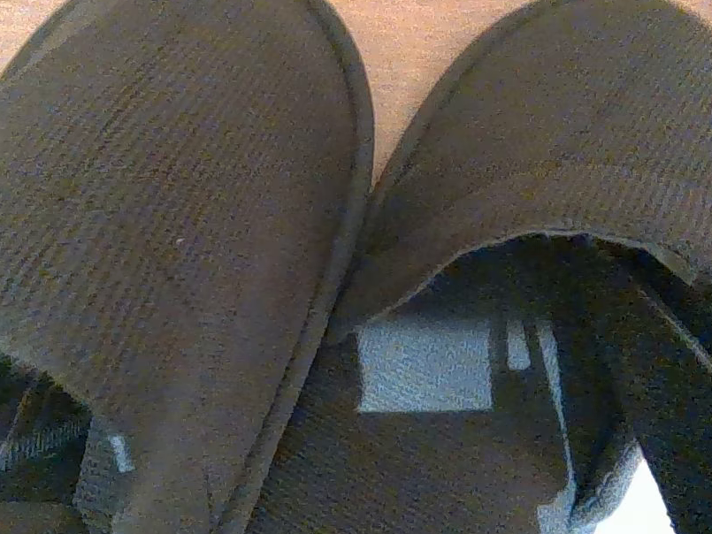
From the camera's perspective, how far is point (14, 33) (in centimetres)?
17.6

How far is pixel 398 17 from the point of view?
208 mm

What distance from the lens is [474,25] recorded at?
0.214 metres

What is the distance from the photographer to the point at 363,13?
204 mm

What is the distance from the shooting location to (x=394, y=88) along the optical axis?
201 millimetres
